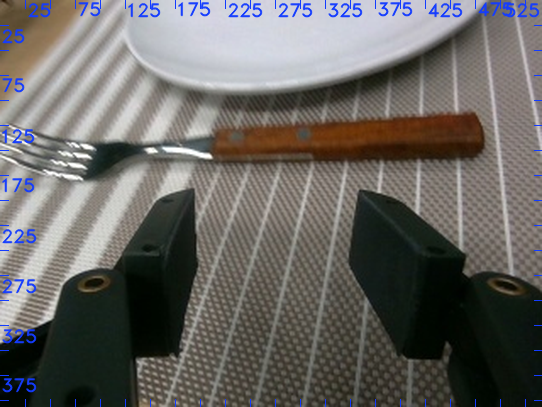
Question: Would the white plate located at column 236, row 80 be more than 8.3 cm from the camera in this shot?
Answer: yes

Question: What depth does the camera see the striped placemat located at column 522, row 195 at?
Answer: 12.5 cm

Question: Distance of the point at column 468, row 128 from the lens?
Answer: 13.2 cm

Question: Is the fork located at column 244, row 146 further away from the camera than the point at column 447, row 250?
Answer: yes

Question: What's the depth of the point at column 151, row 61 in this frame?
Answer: 17.8 cm

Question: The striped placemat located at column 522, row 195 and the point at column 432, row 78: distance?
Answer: 6.4 cm

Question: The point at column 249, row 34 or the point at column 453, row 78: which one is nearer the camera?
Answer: the point at column 453, row 78

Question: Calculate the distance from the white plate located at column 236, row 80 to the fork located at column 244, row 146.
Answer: 3.3 cm

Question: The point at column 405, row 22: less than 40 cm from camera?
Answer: yes

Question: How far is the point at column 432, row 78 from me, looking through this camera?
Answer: 16.2 cm

